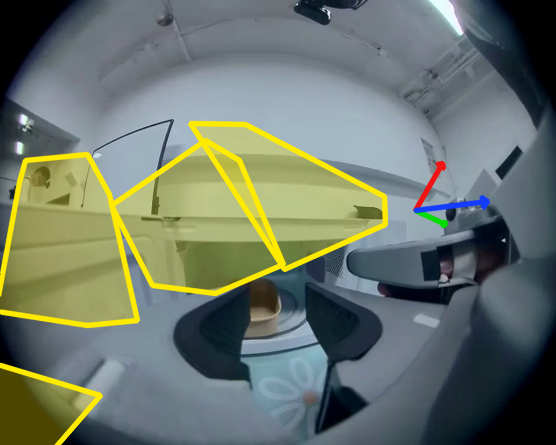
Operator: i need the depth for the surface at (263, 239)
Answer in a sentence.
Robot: Along the camera's viewing axis, the surface at (263, 239) is 18.2 cm out.
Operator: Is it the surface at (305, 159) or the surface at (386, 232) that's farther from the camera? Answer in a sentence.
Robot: Seen from the camera, of the surface at (305, 159) and the surface at (386, 232) the further one is the surface at (305, 159).
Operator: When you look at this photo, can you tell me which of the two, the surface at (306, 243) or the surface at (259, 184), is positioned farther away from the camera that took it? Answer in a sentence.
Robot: Of the two, the surface at (306, 243) and the surface at (259, 184), the farther is the surface at (259, 184).
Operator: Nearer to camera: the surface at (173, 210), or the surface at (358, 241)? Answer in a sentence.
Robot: Comparing how far the surface at (173, 210) and the surface at (358, 241) are from the camera, the nearer is the surface at (358, 241).
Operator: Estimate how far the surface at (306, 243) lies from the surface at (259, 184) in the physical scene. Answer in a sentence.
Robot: From the surface at (259, 184) to the surface at (306, 243) it is 71.3 cm.
